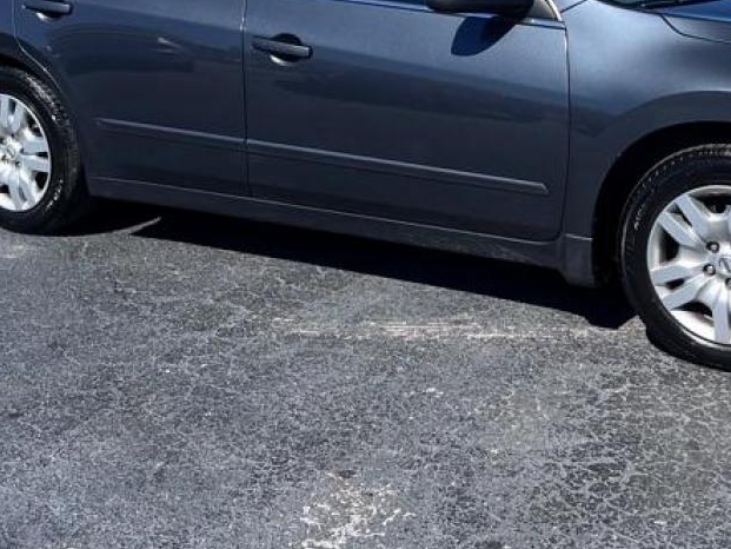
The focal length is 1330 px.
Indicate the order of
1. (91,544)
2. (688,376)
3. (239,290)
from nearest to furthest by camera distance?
(91,544) < (688,376) < (239,290)

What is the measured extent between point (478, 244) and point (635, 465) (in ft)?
3.61

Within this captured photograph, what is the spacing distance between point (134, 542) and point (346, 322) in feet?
4.70

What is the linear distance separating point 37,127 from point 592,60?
2.46m

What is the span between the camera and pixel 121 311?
15.8 ft

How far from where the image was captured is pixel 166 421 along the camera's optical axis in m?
3.98

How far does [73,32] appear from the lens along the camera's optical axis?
5.14 m

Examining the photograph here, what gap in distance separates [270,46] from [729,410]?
199cm

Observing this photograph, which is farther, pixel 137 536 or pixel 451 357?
pixel 451 357

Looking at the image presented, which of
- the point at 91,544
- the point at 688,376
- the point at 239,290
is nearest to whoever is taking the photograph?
the point at 91,544

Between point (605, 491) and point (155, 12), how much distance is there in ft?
8.31

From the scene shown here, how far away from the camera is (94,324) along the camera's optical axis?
15.5ft

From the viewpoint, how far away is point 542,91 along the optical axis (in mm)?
4090

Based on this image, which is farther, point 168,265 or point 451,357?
point 168,265

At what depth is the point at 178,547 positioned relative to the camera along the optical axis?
131 inches

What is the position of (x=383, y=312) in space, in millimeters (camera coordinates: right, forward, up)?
(64, 4687, -131)

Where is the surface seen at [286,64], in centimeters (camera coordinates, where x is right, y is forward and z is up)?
(-27, 460, 73)

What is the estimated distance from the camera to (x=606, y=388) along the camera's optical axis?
401cm

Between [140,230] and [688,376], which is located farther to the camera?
[140,230]

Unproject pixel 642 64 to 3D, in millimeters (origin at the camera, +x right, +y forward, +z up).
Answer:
(836, 3938, 633)

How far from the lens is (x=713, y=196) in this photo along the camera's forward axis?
12.7 feet

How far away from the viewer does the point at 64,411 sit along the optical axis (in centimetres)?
407

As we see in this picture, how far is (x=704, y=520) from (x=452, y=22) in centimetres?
181
